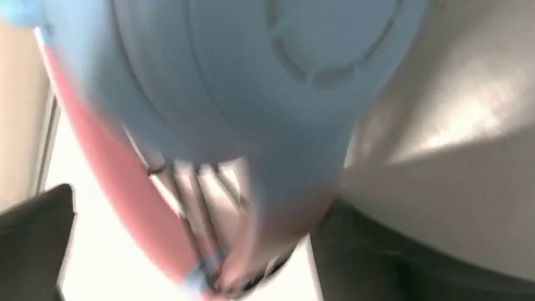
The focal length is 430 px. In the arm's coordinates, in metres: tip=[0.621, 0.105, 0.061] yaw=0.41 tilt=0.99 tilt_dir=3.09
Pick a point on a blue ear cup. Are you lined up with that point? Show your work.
Blue ear cup: pixel (228, 36)
Going straight down, the gripper lands at: (264, 163)
Error right in the picture ≈ 0.052 m (as if seen from straight overhead; perspective puts the point's pixel left of the landing spot)
Error up in the picture ≈ 0.070 m
Picture right, in the arm's axes = (cos(yaw), sin(yaw)) = (cos(0.41), sin(0.41)) = (0.917, 0.399)
Picture up, in the arm's axes = (-sin(yaw), cos(yaw)) = (-0.399, 0.917)
Move = error right · picture right + error up · picture up = 0.052 · (0.917, 0.399) + 0.070 · (-0.399, 0.917) = (0.020, 0.085) m
New position = tip + move = (0.621, 0.105) + (0.020, 0.085) = (0.641, 0.190) m
Length of the move = √(0.020² + 0.085²) = 0.087 m
Lined up (within 0.02 m)? 0.087 ≥ 0.02, so no
